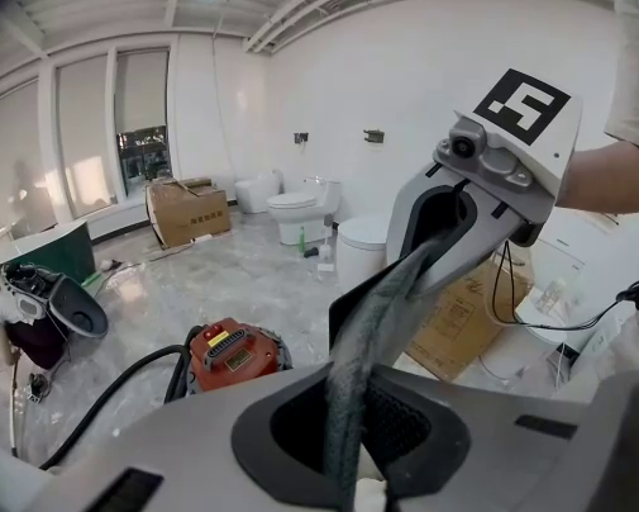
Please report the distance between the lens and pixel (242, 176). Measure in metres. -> The camera is 3.03 meters from pixel (242, 176).
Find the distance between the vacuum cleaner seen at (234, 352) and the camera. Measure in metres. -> Depth: 0.44 meters.
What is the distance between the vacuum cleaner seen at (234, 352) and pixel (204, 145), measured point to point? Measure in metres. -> My estimate is 3.19 meters.
